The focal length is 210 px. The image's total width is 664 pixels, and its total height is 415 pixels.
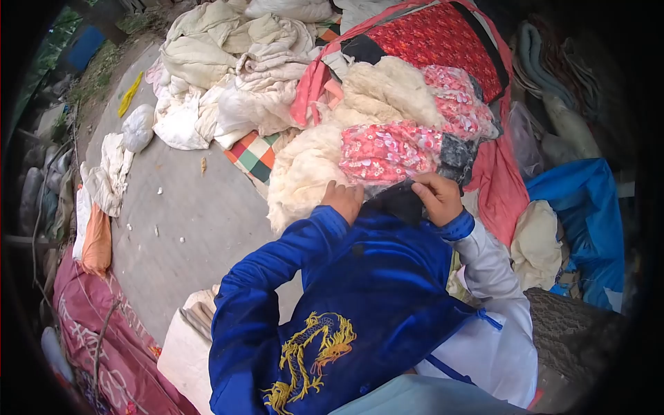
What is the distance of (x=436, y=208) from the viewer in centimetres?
33.8

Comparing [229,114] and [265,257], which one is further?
[229,114]

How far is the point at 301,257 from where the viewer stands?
433mm

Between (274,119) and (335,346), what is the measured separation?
101.5cm

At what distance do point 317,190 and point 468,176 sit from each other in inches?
19.77

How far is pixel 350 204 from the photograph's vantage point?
47.9 cm

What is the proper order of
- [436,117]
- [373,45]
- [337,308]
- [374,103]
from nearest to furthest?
1. [337,308]
2. [436,117]
3. [374,103]
4. [373,45]

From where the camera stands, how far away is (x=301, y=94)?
893mm

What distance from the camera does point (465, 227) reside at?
1.063ft

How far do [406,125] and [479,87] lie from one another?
365mm

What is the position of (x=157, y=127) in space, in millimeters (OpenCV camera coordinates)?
(-1310, -538, 1180)

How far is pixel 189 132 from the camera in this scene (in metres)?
1.064

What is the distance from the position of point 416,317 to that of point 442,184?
0.220 m

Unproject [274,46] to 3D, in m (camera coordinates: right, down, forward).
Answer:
(-0.278, -0.787, 0.883)

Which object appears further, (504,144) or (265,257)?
(504,144)

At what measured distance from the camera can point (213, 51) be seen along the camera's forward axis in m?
0.964

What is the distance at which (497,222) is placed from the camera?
2.651ft

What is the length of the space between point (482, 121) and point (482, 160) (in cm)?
61.1

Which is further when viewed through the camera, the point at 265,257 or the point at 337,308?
the point at 265,257

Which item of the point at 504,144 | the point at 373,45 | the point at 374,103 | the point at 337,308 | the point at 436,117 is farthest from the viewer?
the point at 504,144

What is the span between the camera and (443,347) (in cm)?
17.0

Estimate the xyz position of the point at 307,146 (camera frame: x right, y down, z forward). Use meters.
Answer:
(-0.059, -0.149, 0.612)

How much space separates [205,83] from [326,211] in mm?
1252
